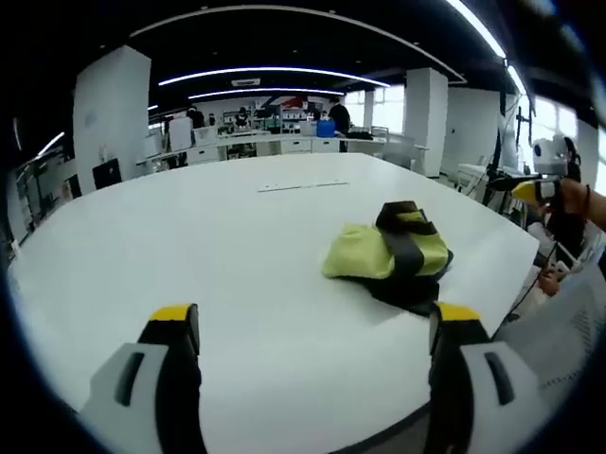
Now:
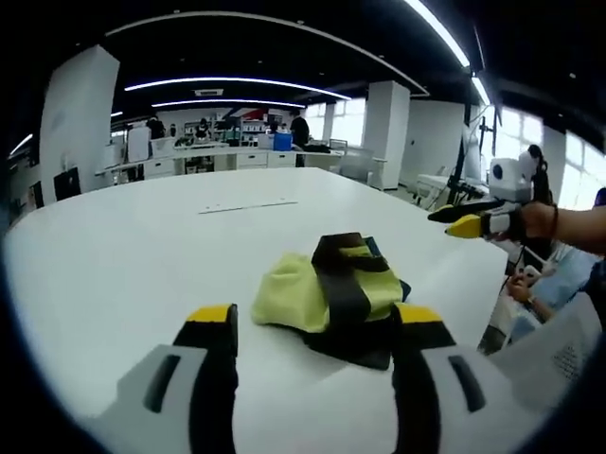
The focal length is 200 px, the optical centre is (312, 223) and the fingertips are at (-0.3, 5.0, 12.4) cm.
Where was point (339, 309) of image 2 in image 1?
[401, 258]
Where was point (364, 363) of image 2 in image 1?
[416, 311]
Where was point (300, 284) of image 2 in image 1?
[369, 240]
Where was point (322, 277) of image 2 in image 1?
[386, 235]
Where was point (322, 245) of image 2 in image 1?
[385, 210]
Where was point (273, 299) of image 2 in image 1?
[344, 255]
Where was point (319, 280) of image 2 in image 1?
[383, 238]
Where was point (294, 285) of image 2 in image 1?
[363, 241]
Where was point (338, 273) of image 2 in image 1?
[398, 233]
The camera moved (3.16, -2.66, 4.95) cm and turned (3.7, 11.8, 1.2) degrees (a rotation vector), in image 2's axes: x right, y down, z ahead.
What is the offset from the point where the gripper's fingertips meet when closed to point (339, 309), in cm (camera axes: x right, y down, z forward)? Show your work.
In image 1: (401, 258)
Lens distortion: too large to triangulate
Depth: about 16.5 cm
Right of the camera: about 2.4 cm
Down from the camera: about 7.6 cm
From the fingertips = (right, down, depth) - fingertips = (2.4, 7.6, 16.5) - (-0.3, 5.0, 12.4) = (2.7, 2.6, 4.1) cm
Is that point where the fingertips would close? no
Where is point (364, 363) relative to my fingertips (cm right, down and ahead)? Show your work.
In image 1: (416, 311)
Lens distortion: too large to triangulate
Depth: about 16.2 cm
Right of the camera: about 5.3 cm
Down from the camera: about 14.2 cm
From the fingertips = (right, down, depth) - fingertips = (5.3, 14.2, 16.2) - (-0.3, 5.0, 12.4) = (5.6, 9.2, 3.8) cm
Is that point where the fingertips would close? no
